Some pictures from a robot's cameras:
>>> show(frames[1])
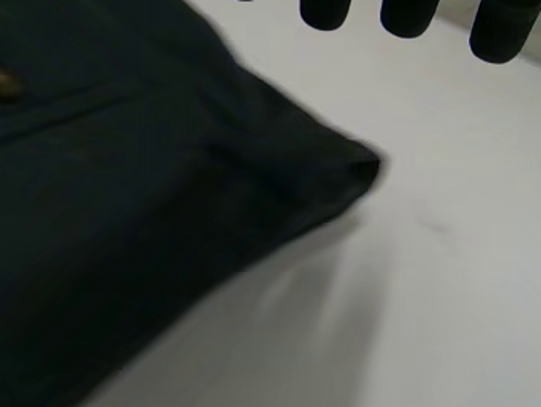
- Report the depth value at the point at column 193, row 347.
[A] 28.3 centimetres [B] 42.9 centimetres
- [A] 28.3 centimetres
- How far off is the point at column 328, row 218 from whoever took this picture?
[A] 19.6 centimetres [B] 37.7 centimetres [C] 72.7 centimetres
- [B] 37.7 centimetres
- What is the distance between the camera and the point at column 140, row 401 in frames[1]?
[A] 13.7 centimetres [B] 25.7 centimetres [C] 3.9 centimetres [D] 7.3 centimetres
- [B] 25.7 centimetres
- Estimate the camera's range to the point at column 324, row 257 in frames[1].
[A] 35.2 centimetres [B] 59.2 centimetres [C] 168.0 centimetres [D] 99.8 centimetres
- [A] 35.2 centimetres
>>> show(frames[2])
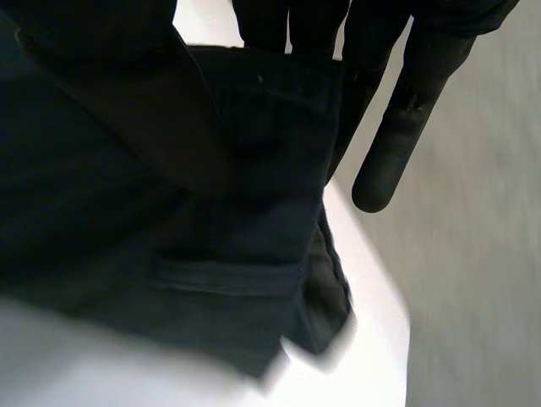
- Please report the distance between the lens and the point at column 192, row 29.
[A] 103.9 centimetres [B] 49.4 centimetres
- [B] 49.4 centimetres
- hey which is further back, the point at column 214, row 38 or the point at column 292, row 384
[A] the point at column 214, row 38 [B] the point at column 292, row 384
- [A] the point at column 214, row 38
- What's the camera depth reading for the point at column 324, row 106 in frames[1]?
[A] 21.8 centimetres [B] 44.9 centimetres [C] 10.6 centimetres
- [B] 44.9 centimetres
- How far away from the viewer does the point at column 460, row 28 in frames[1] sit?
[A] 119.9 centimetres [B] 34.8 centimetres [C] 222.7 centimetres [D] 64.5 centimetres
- [D] 64.5 centimetres
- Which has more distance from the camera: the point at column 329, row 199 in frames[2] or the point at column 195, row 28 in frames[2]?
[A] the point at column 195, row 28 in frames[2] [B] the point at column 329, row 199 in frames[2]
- [B] the point at column 329, row 199 in frames[2]
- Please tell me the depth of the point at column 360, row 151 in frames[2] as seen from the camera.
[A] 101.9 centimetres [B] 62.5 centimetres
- [B] 62.5 centimetres
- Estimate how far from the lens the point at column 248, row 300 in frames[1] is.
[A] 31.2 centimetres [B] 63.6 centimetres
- [A] 31.2 centimetres
